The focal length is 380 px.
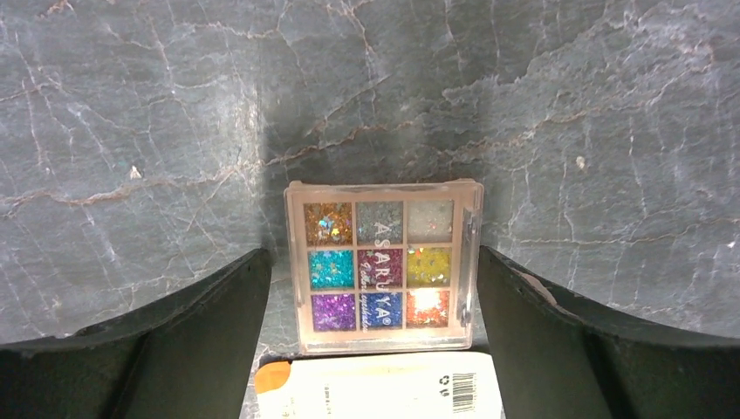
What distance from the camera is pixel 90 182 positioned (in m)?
0.14

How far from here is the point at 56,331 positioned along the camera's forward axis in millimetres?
160

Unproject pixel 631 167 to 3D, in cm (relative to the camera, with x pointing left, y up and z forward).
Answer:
(-9.9, 1.7, 14.5)

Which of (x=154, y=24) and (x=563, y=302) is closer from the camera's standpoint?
(x=563, y=302)

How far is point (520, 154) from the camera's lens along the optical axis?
0.467 feet

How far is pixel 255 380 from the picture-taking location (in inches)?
6.61

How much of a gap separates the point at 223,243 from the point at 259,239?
0.01 m

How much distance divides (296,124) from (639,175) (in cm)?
13.4

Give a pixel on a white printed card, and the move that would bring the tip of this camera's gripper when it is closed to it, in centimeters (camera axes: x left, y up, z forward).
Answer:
(383, 387), offset (-0.5, -6.2, 2.2)

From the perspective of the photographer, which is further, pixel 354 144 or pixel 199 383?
pixel 354 144

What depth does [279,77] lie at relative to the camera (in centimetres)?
13.0

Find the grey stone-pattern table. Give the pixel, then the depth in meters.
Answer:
(132, 106), 0.131 meters

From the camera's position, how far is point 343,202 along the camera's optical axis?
4.99 inches

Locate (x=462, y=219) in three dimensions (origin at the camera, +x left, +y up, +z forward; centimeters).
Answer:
(-2.9, -0.3, 12.9)

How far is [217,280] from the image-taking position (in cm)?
10.8

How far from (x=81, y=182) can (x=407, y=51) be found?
5.09 inches

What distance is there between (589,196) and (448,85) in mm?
72

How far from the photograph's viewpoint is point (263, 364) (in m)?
0.17

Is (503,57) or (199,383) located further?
(503,57)

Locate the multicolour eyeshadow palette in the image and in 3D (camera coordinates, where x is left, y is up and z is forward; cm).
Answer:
[383, 266], at (-0.3, -2.0, 13.4)
